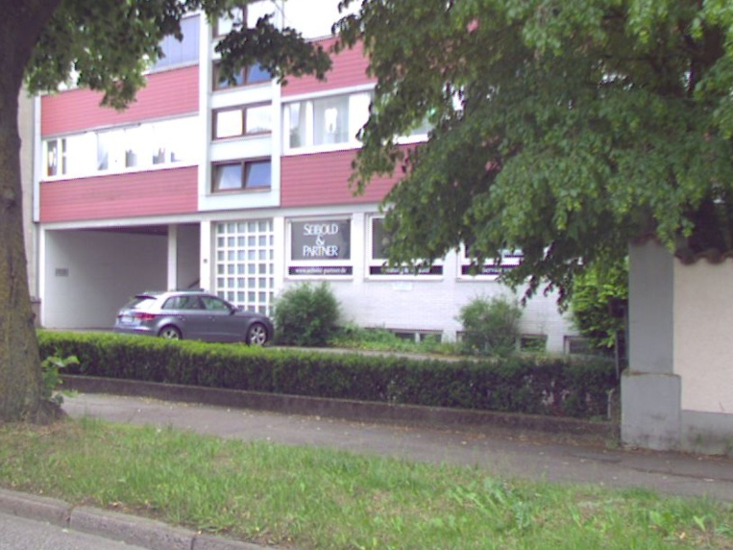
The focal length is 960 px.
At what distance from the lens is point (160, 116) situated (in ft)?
96.0

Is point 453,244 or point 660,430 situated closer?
point 660,430

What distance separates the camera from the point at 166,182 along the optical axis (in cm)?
2918

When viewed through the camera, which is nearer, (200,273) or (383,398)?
(383,398)

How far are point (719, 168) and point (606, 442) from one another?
9.31ft

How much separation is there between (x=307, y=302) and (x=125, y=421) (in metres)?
14.4

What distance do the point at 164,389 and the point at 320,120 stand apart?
49.8 feet

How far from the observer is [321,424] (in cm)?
1076

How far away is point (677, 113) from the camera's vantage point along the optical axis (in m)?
8.80

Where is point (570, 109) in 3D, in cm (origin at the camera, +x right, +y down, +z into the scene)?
(165, -134, 832)

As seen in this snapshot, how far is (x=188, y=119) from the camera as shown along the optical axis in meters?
28.9

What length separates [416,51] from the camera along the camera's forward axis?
10.3m

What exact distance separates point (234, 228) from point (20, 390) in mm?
19748

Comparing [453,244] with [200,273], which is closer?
[453,244]

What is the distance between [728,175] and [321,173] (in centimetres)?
1854

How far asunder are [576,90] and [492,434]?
11.3 feet

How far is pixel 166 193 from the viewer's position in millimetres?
29115

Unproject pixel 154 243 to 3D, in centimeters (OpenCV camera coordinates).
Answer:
(-843, -122, 3731)

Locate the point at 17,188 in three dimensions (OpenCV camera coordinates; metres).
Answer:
(-3.31, -0.80, 8.72)

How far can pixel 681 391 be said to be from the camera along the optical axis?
908 cm

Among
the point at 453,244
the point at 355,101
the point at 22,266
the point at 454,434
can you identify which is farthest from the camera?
the point at 355,101

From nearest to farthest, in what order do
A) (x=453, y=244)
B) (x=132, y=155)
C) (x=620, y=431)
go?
(x=620, y=431) → (x=453, y=244) → (x=132, y=155)

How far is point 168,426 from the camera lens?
391 inches
